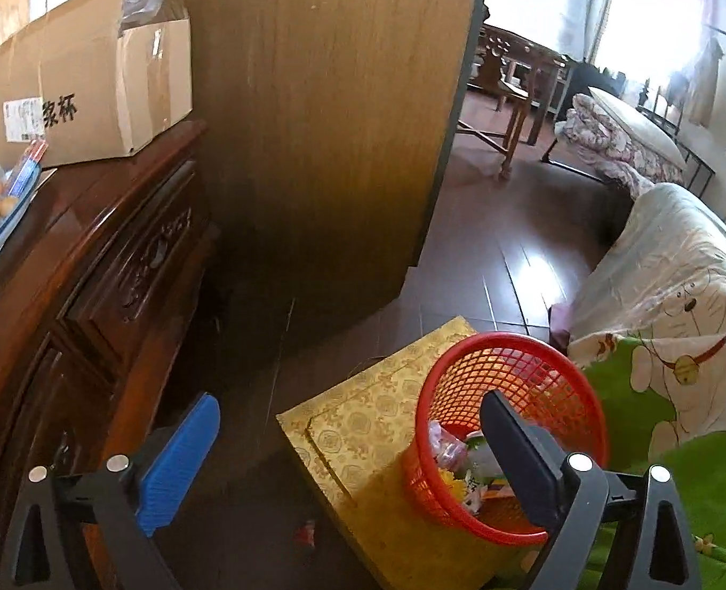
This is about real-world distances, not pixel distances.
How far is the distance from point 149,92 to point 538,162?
1988mm

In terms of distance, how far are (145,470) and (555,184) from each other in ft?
6.236

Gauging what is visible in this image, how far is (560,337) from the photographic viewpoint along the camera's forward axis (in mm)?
752

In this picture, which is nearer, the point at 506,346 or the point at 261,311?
the point at 506,346

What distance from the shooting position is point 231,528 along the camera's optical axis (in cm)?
40.9

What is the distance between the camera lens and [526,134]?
207.1 cm

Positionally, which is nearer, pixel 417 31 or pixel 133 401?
pixel 133 401

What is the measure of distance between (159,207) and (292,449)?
362mm

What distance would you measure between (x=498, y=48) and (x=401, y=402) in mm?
1413

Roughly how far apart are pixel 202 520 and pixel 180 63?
2.405ft

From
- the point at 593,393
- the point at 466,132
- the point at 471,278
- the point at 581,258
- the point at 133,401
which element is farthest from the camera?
the point at 466,132

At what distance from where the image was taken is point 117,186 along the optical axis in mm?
279

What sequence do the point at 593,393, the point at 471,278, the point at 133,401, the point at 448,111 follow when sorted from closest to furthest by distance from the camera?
1. the point at 593,393
2. the point at 133,401
3. the point at 448,111
4. the point at 471,278

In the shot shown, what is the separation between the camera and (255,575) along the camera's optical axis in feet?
1.184

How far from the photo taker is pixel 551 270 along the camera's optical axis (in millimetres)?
970

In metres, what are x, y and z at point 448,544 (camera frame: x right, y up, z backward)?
(0.107, -0.301, -0.304)

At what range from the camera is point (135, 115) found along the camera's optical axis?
0.297 m

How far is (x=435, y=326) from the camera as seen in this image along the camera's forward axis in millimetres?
750

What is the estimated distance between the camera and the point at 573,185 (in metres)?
1.540

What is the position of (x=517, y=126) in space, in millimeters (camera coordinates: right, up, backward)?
(718, 778, -1257)

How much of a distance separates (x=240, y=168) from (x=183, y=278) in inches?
9.21

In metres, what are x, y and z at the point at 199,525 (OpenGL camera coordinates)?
(-0.270, -0.387, -0.399)
